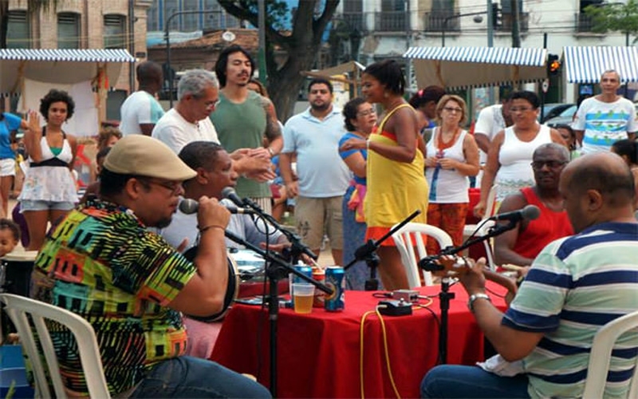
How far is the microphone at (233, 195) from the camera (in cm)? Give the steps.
Edge pixels: (222, 190), (244, 204)
Actual size across the line of sight ≈ 10.5 cm
Apparent size = √((244 − 222)² + (204 − 190)²) = 26 px
Focal length ≈ 1080 px
Distance from the camera = focal length × actual size ÷ apparent size = 1080 × 10.5 ÷ 26 = 436.2 cm
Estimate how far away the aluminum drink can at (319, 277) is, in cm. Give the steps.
Edge pixels: (318, 266), (318, 306)
Actual size across the line of sight ≈ 16.3 cm
Apparent size = 306 − 266 = 40 px
Distance from the camera = focal length × actual size ÷ apparent size = 1080 × 16.3 ÷ 40 = 440.1 cm
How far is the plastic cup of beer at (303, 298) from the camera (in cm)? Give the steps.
Edge pixels: (304, 283), (304, 314)
Actual size across the line of sight ≈ 12.4 cm
Apparent size = 314 − 283 = 31 px
Distance from the camera = focal length × actual size ÷ apparent size = 1080 × 12.4 ÷ 31 = 432.0 cm
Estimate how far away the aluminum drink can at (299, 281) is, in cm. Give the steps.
Edge pixels: (302, 262), (292, 305)
Actual size across the line of sight ≈ 18.0 cm
Apparent size = √((302 − 292)² + (305 − 262)²) = 44 px
Distance from the camera = focal length × actual size ÷ apparent size = 1080 × 18.0 ÷ 44 = 441.8 cm
